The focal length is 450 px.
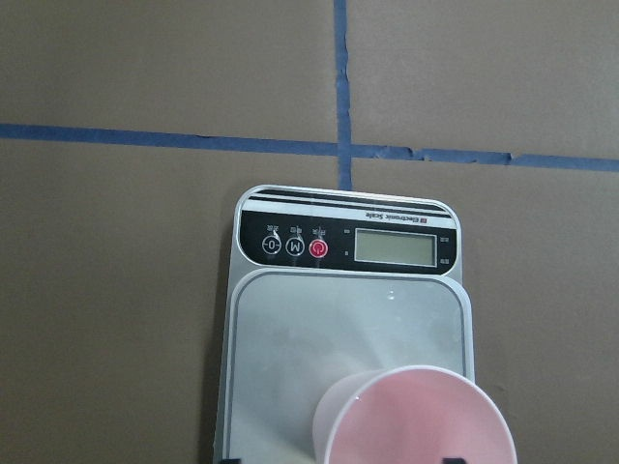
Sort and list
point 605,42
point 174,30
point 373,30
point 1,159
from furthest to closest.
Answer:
1. point 605,42
2. point 373,30
3. point 174,30
4. point 1,159

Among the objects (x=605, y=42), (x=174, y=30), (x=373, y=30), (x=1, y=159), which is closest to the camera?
(x=1, y=159)

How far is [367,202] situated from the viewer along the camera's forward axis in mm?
292

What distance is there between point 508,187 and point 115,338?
290 mm

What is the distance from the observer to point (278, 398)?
0.25 meters

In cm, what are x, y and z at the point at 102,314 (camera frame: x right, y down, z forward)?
(-12.6, 4.9, 27.3)

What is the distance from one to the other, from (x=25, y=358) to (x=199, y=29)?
9.53 inches

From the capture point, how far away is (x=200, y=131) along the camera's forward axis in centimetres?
30.5

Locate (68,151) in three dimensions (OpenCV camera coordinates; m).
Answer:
(-0.155, -0.054, 0.289)

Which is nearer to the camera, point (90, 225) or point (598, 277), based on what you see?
point (90, 225)

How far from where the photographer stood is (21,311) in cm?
26.7

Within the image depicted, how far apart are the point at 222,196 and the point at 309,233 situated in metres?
0.07

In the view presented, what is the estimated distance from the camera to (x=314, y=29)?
334mm

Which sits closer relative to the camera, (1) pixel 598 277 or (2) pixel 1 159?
(2) pixel 1 159

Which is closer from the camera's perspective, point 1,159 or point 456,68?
point 1,159

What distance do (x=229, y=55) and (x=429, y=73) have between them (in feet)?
0.49

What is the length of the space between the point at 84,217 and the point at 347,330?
0.18m

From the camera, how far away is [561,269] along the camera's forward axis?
12.96 inches

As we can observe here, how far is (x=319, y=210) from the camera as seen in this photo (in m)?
0.28

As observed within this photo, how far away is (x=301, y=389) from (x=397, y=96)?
0.717ft

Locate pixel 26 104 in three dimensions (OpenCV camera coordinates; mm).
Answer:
(-184, -84, 291)

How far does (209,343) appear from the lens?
0.28 metres

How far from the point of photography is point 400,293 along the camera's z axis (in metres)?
0.27
